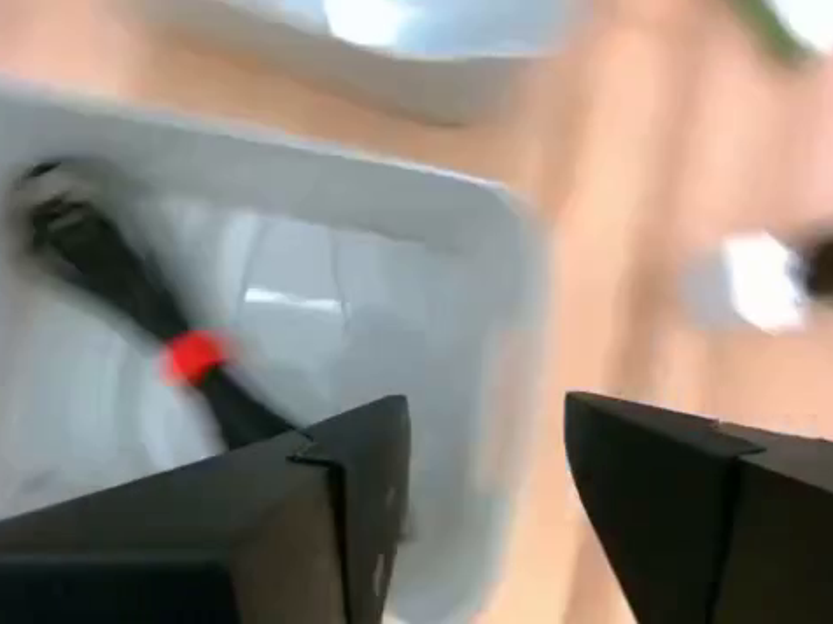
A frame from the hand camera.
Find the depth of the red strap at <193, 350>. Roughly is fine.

21 cm

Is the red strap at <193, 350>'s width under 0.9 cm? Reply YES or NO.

NO

